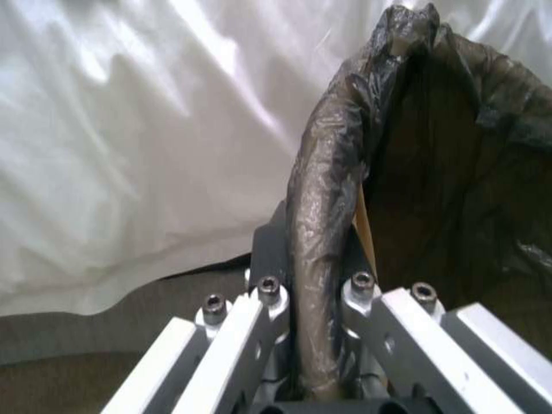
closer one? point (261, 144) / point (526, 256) Point (526, 256)
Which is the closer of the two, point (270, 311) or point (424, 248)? Point (270, 311)
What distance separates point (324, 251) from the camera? 100 mm
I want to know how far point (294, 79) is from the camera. 267 mm
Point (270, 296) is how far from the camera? 96 mm
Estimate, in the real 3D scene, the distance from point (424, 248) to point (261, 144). 163 mm
